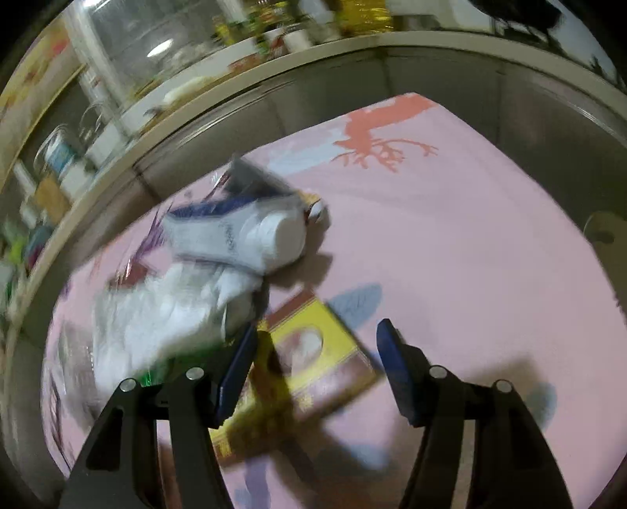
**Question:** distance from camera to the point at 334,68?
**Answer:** 48.2cm.

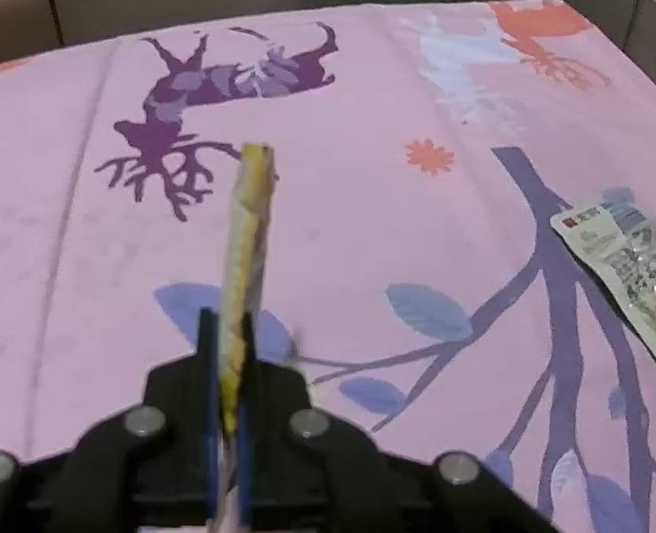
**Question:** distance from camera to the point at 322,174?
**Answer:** 27.6cm.

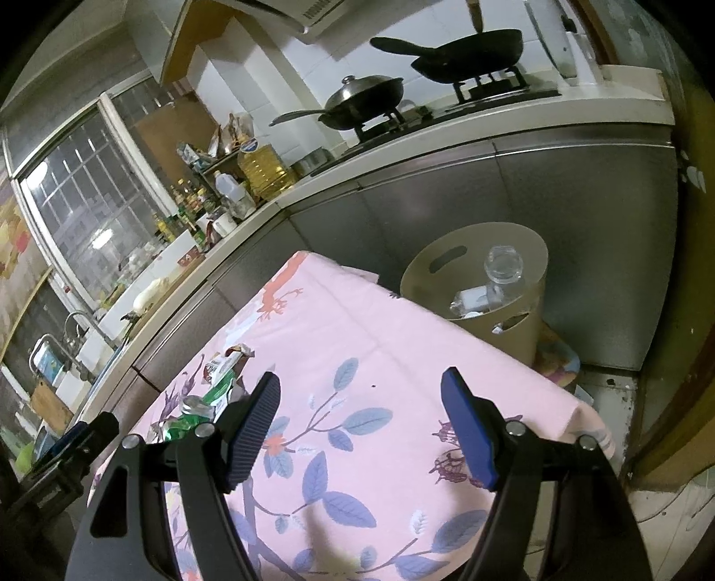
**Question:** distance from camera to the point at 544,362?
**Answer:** 38.7cm.

